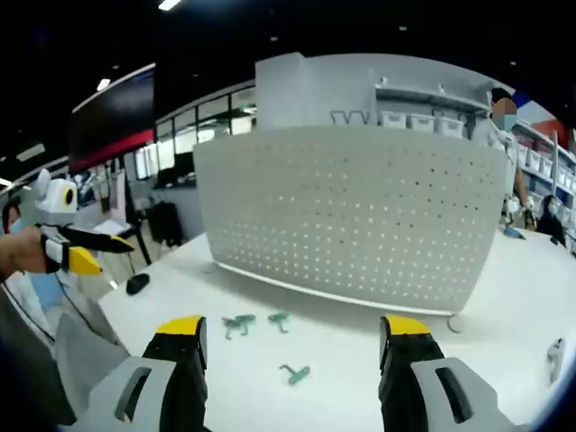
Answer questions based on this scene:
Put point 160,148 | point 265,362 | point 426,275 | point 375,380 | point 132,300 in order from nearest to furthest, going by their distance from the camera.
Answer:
1. point 375,380
2. point 265,362
3. point 426,275
4. point 132,300
5. point 160,148

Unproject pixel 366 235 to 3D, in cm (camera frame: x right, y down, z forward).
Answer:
(14.7, 3.5, 35.0)

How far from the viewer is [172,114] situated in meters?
4.092

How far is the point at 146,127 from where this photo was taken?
1.784 ft

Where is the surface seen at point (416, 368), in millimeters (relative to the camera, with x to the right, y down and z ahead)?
(50, 59, 48)

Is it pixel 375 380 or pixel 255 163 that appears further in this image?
pixel 255 163

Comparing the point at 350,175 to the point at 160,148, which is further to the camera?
the point at 160,148

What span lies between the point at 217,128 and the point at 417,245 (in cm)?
437.3

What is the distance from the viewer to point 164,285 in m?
0.486

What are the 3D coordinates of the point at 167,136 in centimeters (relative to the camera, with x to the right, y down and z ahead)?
(-323.1, -217.1, 434.4)

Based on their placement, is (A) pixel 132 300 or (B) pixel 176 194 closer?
(A) pixel 132 300

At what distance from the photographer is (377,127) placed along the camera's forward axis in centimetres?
28.0

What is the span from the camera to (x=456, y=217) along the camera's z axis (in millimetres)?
258

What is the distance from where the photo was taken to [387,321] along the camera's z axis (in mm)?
88

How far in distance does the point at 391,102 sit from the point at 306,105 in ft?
3.802

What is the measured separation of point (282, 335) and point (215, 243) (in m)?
0.336

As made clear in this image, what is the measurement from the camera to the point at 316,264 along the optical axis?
42.3 centimetres

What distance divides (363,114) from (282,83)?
1.222m

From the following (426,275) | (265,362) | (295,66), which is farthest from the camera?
(295,66)

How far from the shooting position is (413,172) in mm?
276

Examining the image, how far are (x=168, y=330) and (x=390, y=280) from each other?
0.395m

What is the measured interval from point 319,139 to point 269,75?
9.472 feet

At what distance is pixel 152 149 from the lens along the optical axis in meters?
4.298
